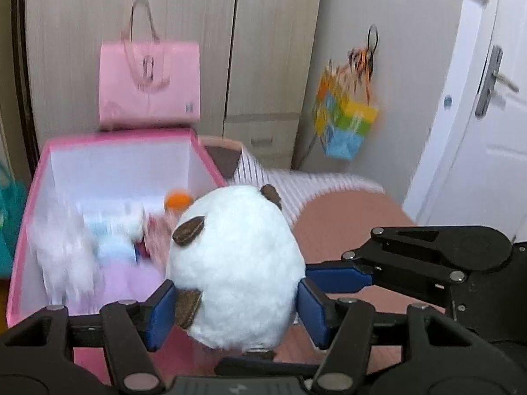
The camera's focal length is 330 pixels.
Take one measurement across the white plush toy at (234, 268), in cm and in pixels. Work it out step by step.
Physical span ≈ 6.6 cm
Edge pixels: (167, 268), (304, 268)
Apparent span = 304 − 167 = 137 px
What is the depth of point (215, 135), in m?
1.277
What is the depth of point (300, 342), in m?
0.322
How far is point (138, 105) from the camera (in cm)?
94.4
